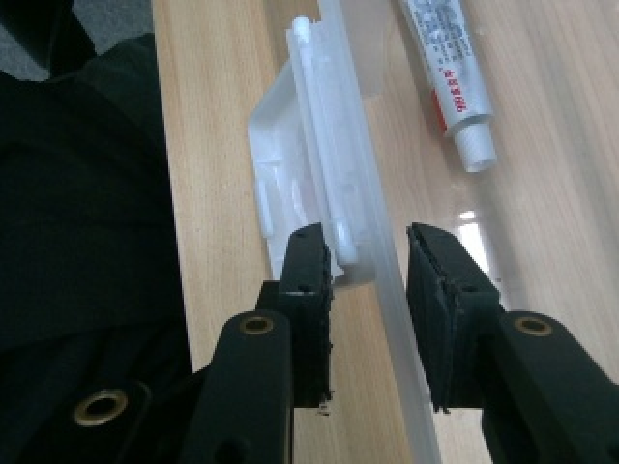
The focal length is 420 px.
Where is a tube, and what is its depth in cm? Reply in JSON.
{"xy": [436, 22], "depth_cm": 18.7}
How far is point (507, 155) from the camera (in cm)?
18.9
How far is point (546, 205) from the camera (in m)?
0.183
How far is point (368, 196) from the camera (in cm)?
7.9
